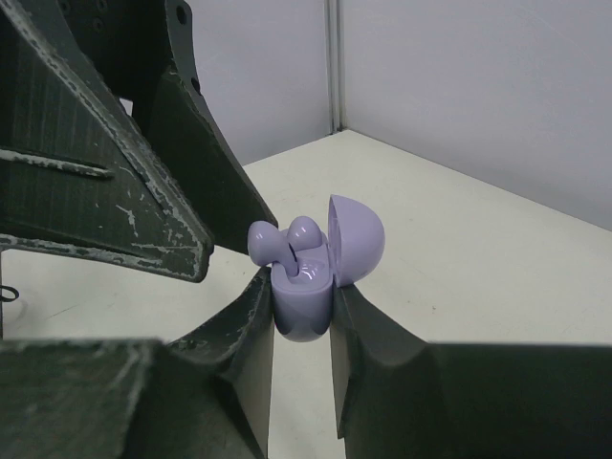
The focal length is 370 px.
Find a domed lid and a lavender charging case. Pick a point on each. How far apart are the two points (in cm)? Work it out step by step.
Domed lid: at (356, 229), depth ≈ 11.5 cm
Lavender charging case: at (351, 253), depth ≈ 11.2 cm
Difference in the image plane ≈ 0.7 cm
Depth difference = 11.5 - 11.2 = 0.3 cm
Total distance = √(difference in the image plane² + depth difference²) = √(0.7² + 0.3²) = 0.8 cm
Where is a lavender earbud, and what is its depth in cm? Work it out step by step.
Location: (269, 246)
Edge pixels: (248, 238), (294, 254)
Span in pixels = √((294 - 248)² + (254 - 238)²) = 49 px
True span ≈ 1.6 cm
Depth = focal length · true span / span in pixels = 370 · 1.6 / 49 = 12.1 cm
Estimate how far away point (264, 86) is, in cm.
78.8
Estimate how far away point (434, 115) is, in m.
0.692
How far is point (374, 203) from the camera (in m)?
0.600
